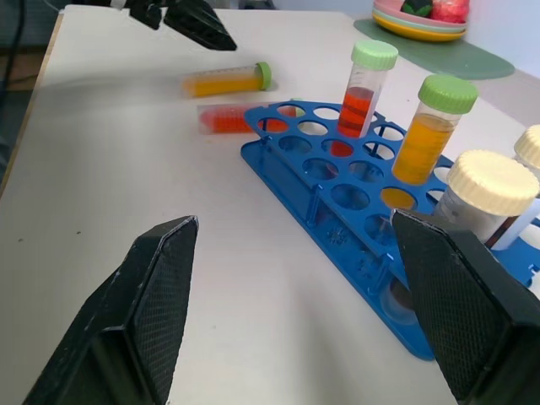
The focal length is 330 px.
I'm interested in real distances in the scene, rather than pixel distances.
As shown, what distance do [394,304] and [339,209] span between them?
0.070 metres

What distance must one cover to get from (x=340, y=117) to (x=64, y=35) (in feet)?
1.555

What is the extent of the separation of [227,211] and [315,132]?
0.449 ft

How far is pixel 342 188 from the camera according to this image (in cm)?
25.3

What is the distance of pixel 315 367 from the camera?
0.191 meters

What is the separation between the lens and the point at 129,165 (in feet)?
1.001

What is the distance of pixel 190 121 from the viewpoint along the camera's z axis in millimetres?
368

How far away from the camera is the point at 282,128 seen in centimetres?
31.0

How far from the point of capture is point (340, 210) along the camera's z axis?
22.6 cm

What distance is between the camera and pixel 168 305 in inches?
2.90

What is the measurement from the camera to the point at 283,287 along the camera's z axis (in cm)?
22.9

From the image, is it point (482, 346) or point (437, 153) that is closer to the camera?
point (482, 346)

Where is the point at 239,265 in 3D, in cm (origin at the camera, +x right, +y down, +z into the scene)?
(-2.1, 4.5, 23.9)

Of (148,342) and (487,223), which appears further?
(487,223)

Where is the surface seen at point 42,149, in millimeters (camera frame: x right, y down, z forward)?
(-213, -50, 311)

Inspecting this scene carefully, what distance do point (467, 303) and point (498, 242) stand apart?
0.597ft

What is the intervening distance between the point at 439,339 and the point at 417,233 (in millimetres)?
26

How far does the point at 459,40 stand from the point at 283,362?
32.66 inches

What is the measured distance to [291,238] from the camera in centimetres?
26.4

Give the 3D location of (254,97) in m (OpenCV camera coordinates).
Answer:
(-0.018, -0.136, 0.431)

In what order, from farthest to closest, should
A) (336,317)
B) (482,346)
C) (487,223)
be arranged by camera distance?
(336,317) > (487,223) > (482,346)

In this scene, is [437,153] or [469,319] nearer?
[469,319]

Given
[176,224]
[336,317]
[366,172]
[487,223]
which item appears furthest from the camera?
[366,172]
